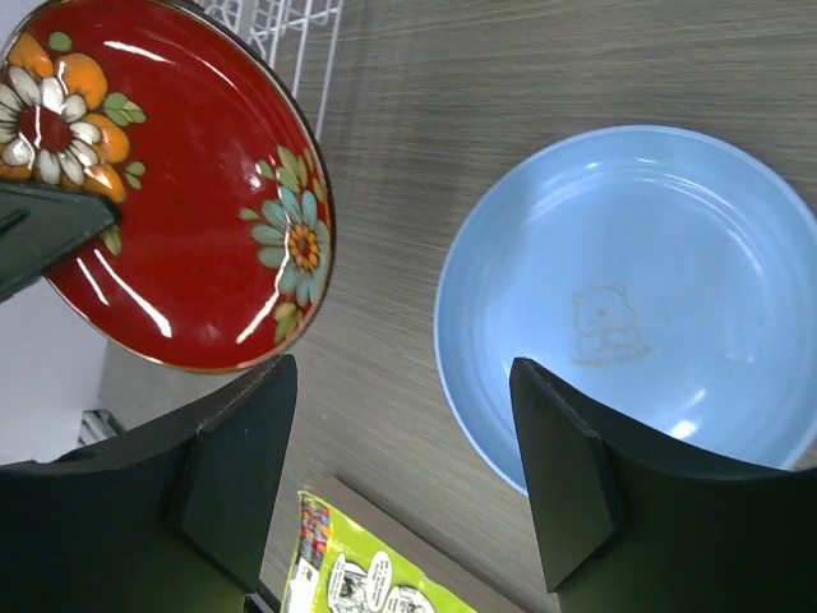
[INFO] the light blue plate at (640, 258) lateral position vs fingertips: right by 4.8 inches
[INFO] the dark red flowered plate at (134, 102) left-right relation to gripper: left
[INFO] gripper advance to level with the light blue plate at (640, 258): 4.0 inches
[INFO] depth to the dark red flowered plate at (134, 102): 7.8 inches
